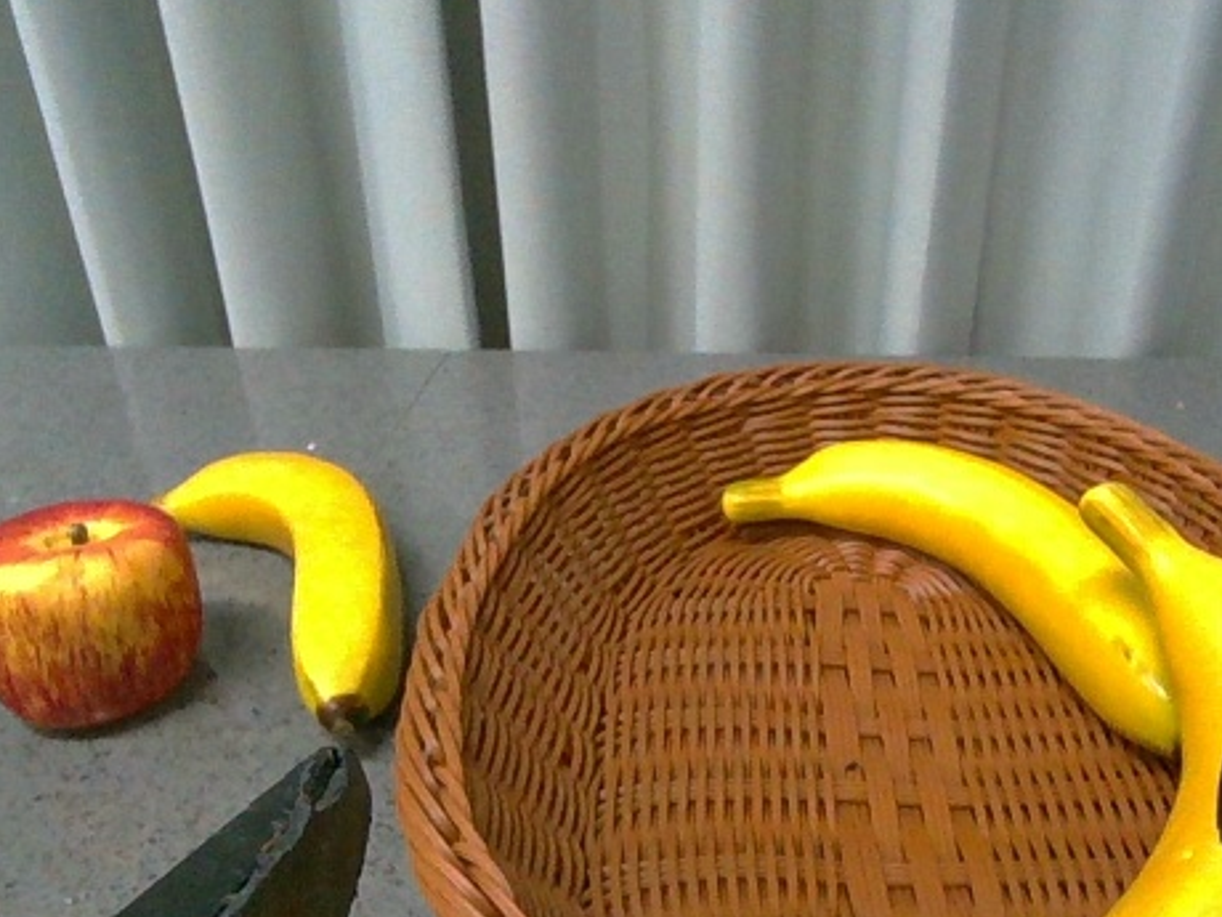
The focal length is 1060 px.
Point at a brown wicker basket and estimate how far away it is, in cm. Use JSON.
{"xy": [761, 809], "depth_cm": 29.8}
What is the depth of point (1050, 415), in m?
0.40
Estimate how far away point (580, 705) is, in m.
0.33
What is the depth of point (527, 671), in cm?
31.4
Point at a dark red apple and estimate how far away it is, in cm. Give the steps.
Position in the image: (81, 596)
Edge pixels: (57, 507), (110, 721)
Span in pixels = √((110 − 57)² + (721 − 507)²) = 220 px
True span ≈ 7.3 cm
Depth = focal length × true span / span in pixels = 1060 × 7.3 / 220 = 35.2 cm
